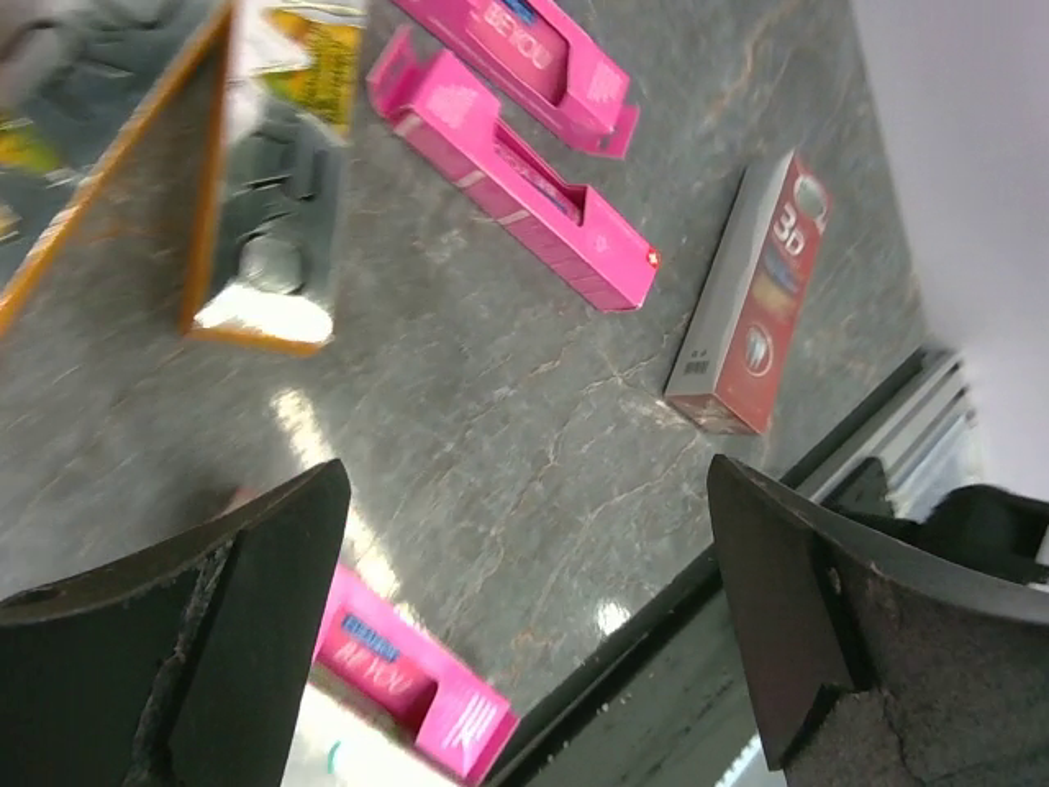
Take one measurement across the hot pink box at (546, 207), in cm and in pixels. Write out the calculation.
Actual size ~ 17.9 cm
Opposite edges: (382, 54), (643, 298)
Size in the image = sqrt((643 - 382)**2 + (298 - 54)**2) = 357 px
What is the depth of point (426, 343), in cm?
31.9
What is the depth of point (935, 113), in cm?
57.9
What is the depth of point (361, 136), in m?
0.301
